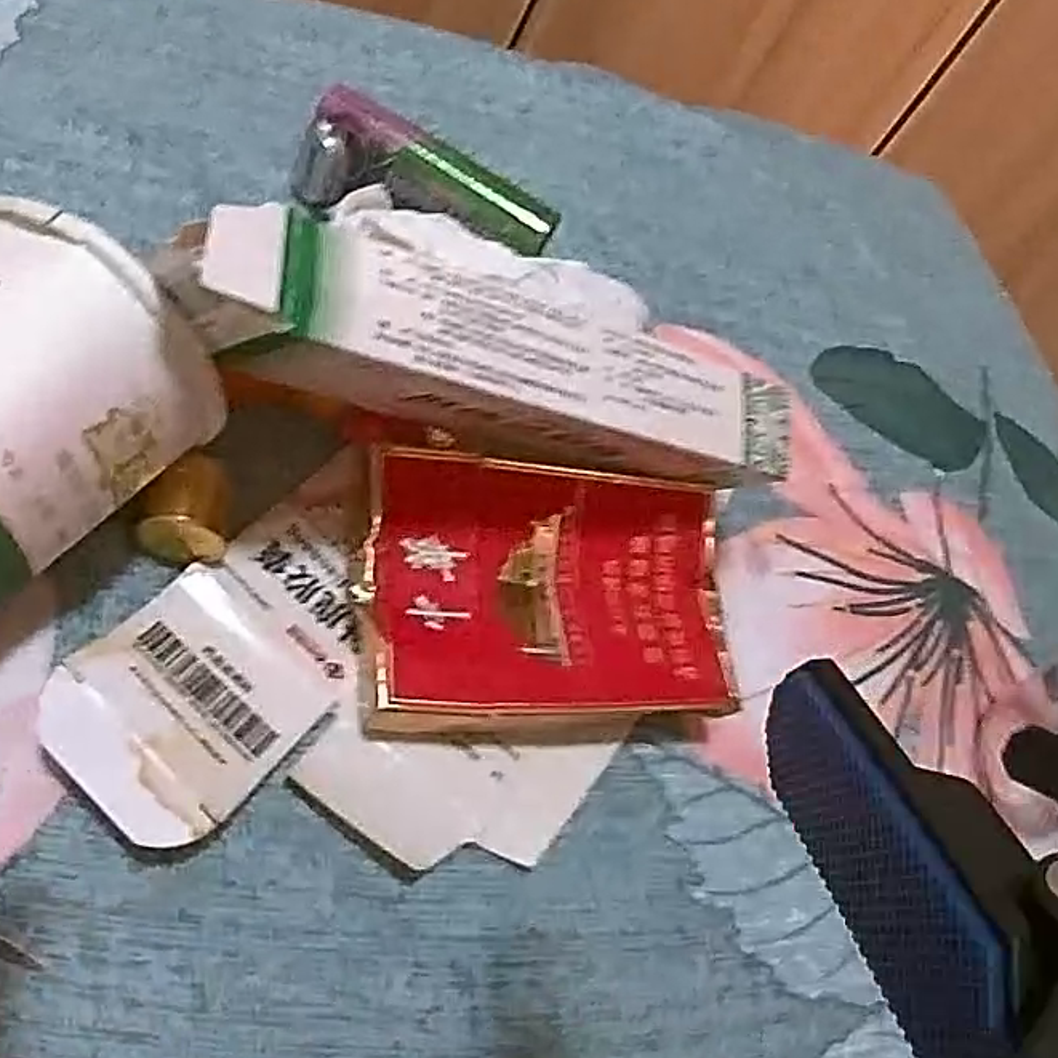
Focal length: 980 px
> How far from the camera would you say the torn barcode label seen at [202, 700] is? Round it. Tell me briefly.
The torn barcode label seen at [202, 700] sits 20 centimeters from the camera.
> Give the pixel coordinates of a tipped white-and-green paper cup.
[2, 412]
